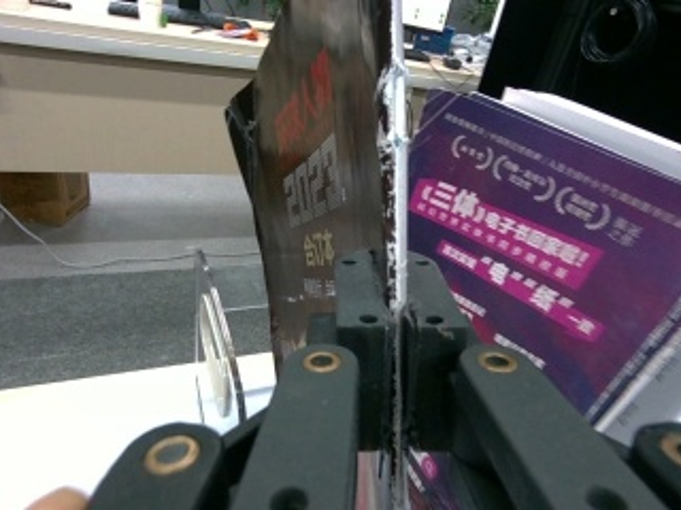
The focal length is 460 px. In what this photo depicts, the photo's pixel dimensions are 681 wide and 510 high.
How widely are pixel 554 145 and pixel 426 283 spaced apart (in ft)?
0.61

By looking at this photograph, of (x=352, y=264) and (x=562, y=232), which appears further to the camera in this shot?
(x=562, y=232)

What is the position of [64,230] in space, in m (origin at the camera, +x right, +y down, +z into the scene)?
(-0.997, -0.089, 1.675)

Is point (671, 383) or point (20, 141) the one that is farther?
point (20, 141)

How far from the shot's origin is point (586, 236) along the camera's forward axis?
22.7 cm

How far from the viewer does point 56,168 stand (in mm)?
1346

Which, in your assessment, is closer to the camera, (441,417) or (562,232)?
(441,417)

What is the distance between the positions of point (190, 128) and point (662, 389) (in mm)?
1395

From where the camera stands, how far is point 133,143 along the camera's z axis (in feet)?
4.51

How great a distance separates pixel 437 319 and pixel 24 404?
1.261 feet

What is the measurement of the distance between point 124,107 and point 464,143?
1.28 metres

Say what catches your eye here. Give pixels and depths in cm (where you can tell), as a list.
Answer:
- thin magazine (333, 160)
- purple cover (554, 256): 24.0 cm

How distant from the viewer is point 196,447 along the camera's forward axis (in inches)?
2.26

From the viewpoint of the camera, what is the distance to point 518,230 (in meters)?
0.26

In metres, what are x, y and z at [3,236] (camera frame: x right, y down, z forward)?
(-1.146, -0.062, 1.572)

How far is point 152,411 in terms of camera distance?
0.36 m

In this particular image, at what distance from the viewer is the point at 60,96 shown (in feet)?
4.06

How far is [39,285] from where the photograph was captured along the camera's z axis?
4.633 feet
